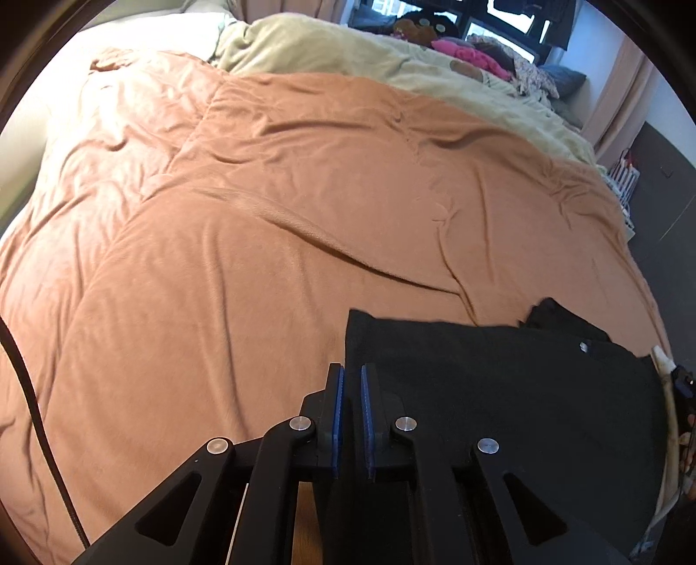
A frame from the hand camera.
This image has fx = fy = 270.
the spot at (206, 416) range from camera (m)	0.15
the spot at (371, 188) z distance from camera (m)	0.32
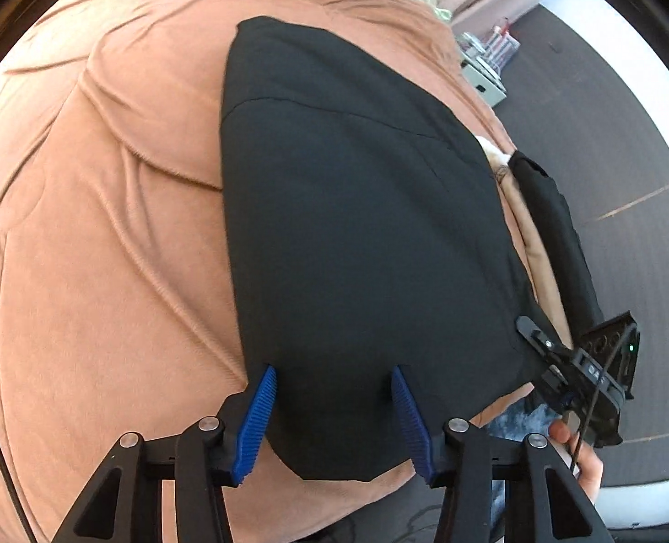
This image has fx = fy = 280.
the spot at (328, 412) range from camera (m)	0.12
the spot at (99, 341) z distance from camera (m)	0.11
